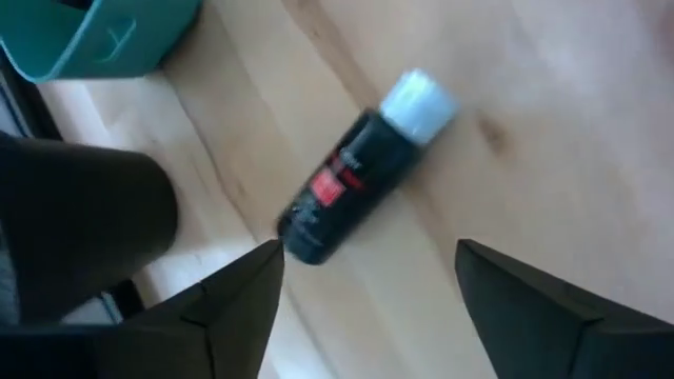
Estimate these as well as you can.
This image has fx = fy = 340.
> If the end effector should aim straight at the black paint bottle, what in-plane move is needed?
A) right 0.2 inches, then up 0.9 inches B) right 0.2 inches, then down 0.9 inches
A) right 0.2 inches, then up 0.9 inches
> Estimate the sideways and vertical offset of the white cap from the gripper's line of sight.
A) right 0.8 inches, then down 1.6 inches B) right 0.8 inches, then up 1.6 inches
B) right 0.8 inches, then up 1.6 inches
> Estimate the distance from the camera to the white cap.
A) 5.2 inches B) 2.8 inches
A) 5.2 inches
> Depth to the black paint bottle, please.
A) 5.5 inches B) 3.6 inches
A) 5.5 inches
